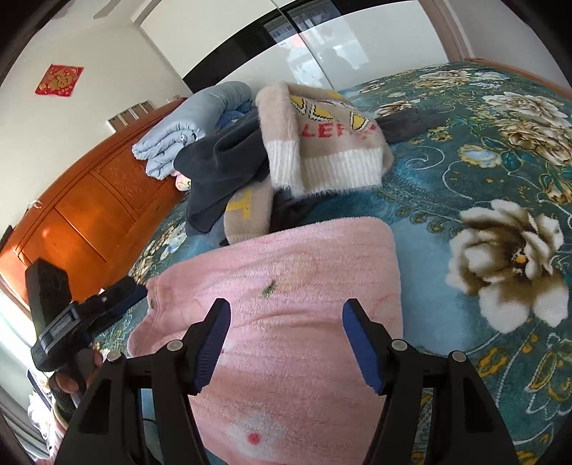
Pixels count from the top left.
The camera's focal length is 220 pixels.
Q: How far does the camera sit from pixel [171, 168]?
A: 974 mm
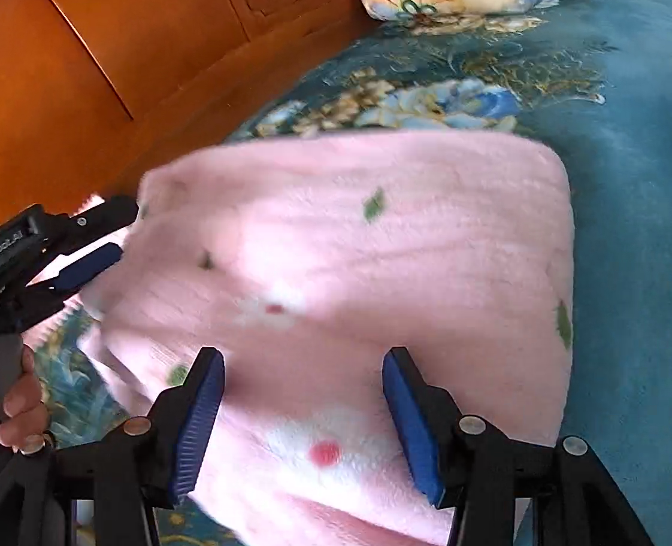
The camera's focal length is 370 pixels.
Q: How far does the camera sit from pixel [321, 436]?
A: 106 mm
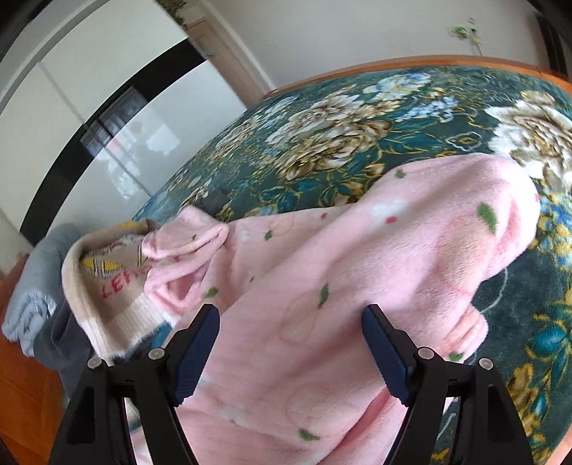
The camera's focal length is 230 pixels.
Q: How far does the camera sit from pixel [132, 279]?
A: 285 mm
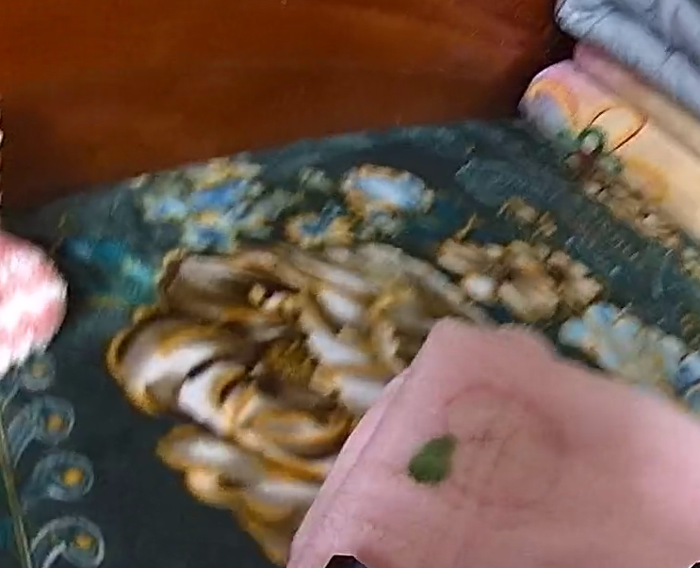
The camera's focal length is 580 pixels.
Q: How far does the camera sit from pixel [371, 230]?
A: 395 mm
